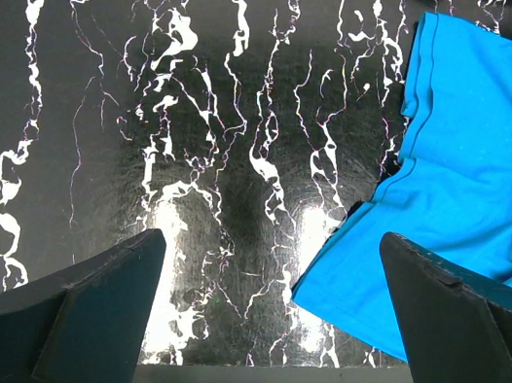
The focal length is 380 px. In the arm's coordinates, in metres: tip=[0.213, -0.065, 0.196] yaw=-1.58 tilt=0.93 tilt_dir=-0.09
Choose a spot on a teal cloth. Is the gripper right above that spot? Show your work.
Teal cloth: at (487, 190)
Spot straight below the gripper: (251, 227)
Offset right in the picture ≈ 0.221 m
Offset up in the picture ≈ 0.036 m
Picture right, in the arm's axes = (cos(yaw), sin(yaw)) = (cos(-1.58), sin(-1.58)) = (-0.009, -1.000)
Picture up, in the arm's axes = (-sin(yaw), cos(yaw)) = (1.000, -0.009)
Move = offset right · picture right + offset up · picture up = 0.221 · (-0.009, -1.000) + 0.036 · (1.000, -0.009) = (0.034, -0.221) m
Goal = tip + move = (0.213, -0.065) + (0.034, -0.221) = (0.247, -0.286) m
Distance to move = √(0.034² + (-0.221)²) = 0.224 m
Lined up (within 0.02 m)? 0.224 ≥ 0.02, so no
